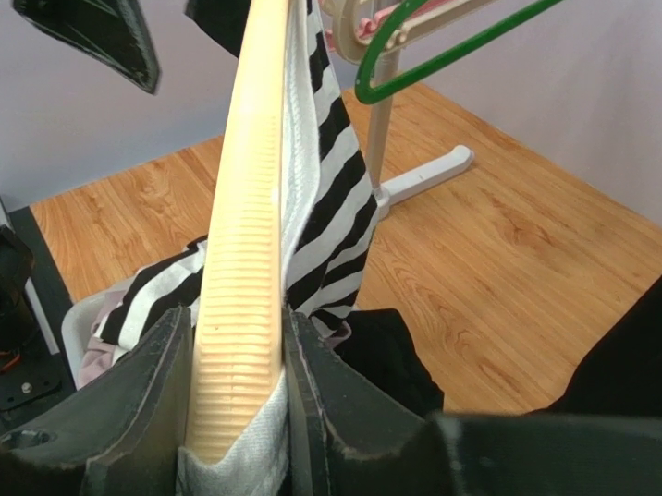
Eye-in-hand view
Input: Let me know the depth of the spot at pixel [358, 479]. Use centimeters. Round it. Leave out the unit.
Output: 5
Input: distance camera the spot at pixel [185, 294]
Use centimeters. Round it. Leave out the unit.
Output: 48
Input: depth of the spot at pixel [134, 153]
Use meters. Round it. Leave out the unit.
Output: 0.96
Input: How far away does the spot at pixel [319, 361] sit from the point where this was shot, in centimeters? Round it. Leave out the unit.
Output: 11
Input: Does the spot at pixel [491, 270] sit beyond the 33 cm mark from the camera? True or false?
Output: true
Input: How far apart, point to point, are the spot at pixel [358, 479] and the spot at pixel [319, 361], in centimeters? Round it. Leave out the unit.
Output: 6
